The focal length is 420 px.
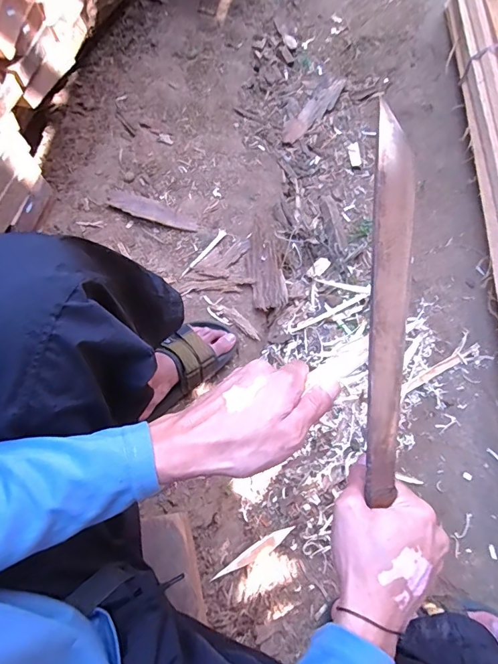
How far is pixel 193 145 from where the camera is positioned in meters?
0.989

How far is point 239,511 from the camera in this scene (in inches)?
29.80

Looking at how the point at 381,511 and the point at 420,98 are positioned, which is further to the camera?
the point at 420,98

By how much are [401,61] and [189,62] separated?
56.1 cm

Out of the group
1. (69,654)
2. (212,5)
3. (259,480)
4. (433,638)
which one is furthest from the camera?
(212,5)

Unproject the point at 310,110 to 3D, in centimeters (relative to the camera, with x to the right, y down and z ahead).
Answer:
(16.3, -58.5, 110.4)

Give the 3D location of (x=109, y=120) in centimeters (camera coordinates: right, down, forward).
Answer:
(-31.9, -48.5, 96.0)

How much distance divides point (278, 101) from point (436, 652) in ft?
3.867

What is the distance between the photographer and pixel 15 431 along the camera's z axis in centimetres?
30.6

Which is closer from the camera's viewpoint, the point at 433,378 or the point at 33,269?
the point at 33,269

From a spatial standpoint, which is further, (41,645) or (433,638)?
(433,638)

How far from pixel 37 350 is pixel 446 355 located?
2.436 feet

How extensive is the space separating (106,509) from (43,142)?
0.880 m

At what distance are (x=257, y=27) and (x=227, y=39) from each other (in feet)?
0.350

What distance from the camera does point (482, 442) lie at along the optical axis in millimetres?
728

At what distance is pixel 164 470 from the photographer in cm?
29.2

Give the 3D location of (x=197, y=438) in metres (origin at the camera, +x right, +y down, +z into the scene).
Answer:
(-0.037, 0.077, 0.303)

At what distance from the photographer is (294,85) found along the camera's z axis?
1142mm

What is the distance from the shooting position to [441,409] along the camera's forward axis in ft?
2.559

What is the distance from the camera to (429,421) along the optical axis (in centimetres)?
78.4

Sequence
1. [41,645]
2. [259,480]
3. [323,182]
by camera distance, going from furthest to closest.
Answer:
[323,182] → [259,480] → [41,645]

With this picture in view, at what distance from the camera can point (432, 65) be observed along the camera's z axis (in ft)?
3.418

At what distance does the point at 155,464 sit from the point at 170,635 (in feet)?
0.711
